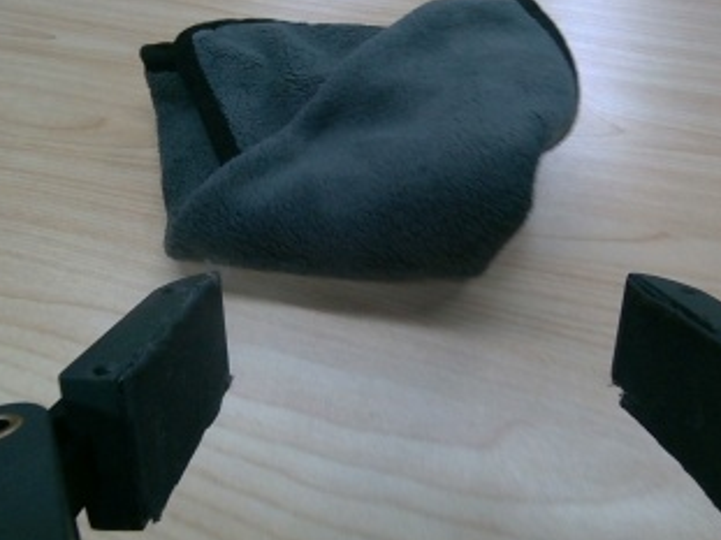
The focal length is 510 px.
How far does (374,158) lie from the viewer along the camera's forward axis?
0.587 ft

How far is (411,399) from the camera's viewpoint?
0.175 m

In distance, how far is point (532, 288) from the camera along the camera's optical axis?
196mm

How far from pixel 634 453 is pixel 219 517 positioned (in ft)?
0.440

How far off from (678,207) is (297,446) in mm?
187

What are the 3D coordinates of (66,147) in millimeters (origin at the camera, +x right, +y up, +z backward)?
(-146, 61, -254)

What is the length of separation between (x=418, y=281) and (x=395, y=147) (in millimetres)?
55

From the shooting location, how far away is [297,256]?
0.191 metres

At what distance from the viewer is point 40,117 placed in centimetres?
26.8

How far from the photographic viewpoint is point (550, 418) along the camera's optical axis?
0.168 m

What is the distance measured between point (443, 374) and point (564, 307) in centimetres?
5.5

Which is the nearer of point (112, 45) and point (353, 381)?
point (353, 381)

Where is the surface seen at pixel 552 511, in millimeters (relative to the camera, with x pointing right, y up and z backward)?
(59, -74, -153)

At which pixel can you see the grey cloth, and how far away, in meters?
(374, 154), 0.180 meters

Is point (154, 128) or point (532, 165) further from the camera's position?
point (154, 128)

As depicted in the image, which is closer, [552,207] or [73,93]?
[552,207]

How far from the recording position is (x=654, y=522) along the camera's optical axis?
0.489ft

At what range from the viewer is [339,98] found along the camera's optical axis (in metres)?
0.201
